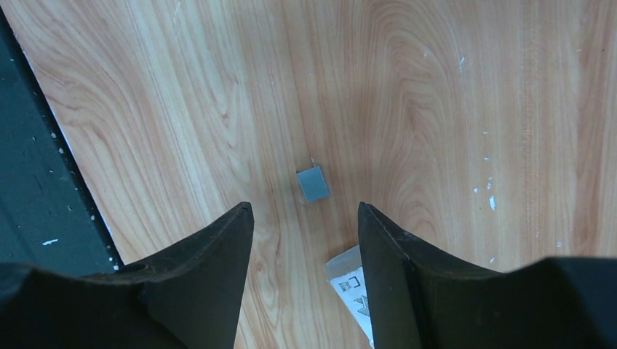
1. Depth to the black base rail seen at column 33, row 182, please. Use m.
0.157 m
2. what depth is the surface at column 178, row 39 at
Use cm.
14.2 cm
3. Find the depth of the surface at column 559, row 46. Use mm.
149 mm
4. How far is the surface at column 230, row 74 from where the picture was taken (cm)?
14.7 cm
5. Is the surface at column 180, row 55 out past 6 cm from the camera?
Yes
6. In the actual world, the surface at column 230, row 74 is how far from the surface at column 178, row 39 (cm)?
2.7 cm
